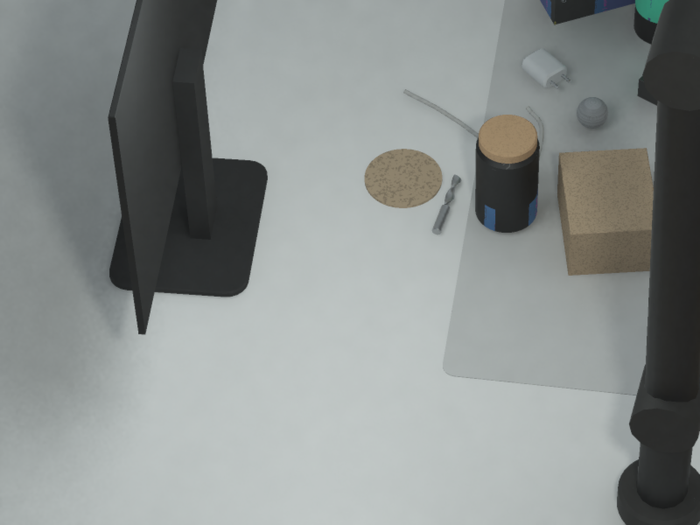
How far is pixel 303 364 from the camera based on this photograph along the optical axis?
3.071 m

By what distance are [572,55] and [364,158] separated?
0.322m

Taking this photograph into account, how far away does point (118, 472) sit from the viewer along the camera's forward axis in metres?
2.976

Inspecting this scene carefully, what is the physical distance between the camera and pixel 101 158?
10.820 ft

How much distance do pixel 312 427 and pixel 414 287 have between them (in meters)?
0.240

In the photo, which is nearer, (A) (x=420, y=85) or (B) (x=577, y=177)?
(B) (x=577, y=177)

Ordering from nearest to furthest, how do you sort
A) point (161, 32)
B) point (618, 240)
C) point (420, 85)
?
point (161, 32)
point (618, 240)
point (420, 85)

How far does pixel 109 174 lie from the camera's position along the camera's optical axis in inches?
129.12

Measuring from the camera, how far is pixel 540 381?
3.043 m

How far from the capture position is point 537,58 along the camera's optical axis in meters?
3.357

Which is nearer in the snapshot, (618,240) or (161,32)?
(161,32)

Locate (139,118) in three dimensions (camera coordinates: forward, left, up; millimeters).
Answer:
(2805, 225, 154)

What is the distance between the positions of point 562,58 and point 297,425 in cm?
67.7

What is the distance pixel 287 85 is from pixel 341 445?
585mm

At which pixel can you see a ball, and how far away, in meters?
(592, 113), 3.276 meters

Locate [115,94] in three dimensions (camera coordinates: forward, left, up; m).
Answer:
(2.691, 0.241, 0.172)

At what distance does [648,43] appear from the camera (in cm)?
340.2

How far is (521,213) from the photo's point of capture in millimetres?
3166
